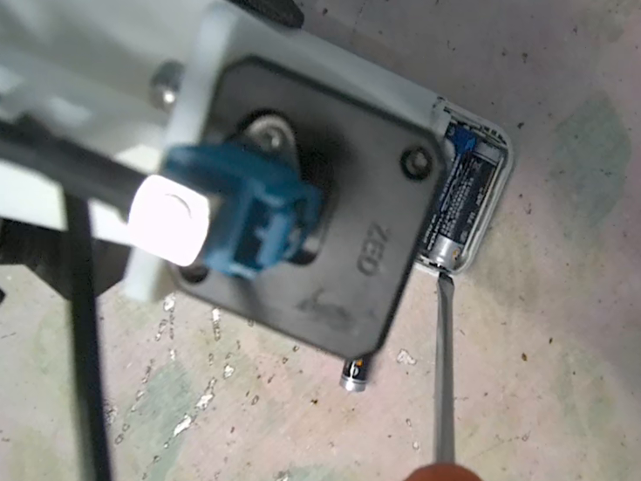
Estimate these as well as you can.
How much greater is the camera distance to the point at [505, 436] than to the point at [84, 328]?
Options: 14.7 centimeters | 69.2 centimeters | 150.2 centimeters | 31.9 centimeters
14.7 centimeters
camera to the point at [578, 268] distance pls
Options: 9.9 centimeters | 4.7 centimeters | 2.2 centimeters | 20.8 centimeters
20.8 centimeters
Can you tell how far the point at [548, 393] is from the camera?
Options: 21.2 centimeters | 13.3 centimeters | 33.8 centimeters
21.2 centimeters
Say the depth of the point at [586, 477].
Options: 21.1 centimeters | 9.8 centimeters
21.1 centimeters
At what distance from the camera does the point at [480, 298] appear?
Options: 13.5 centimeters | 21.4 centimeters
21.4 centimeters
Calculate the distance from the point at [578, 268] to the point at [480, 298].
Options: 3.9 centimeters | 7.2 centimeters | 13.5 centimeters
3.9 centimeters
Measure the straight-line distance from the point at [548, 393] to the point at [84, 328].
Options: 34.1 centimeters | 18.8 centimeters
18.8 centimeters
